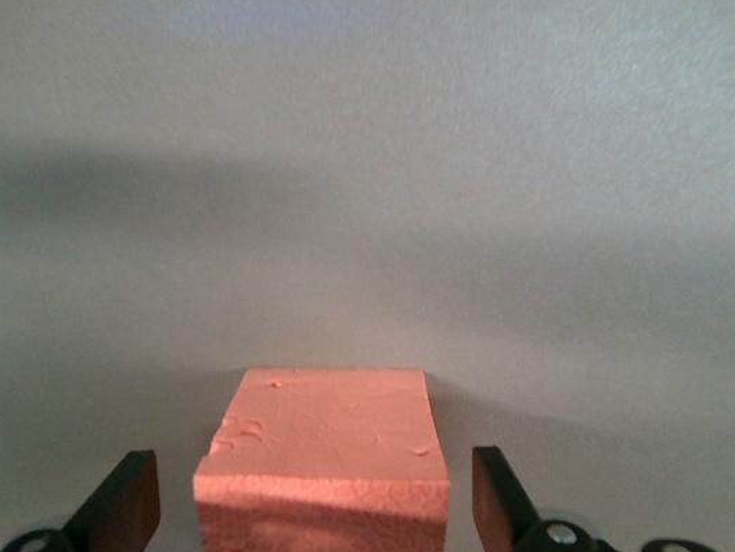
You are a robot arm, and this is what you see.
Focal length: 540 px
* **dist the orange-pink cube @ (321, 473) to the spot at pixel (150, 240):** 9.6cm
* **real distance the spot at pixel (132, 367) to the spot at pixel (159, 17):** 11.5cm
* **the orange-pink cube @ (321, 473) distance to camera:** 12.6cm
* **depth to the spot at pixel (687, 258):** 17.0cm
* **the spot at pixel (159, 17) depth from viewpoint:** 15.5cm
* **direct distance the spot at pixel (17, 522)–the spot at pixel (389, 235):** 18.0cm
* **camera range to the spot at pixel (71, 150):** 16.6cm
* **point-to-point distance the spot at pixel (71, 150)–the spot at pixel (687, 258):** 19.8cm
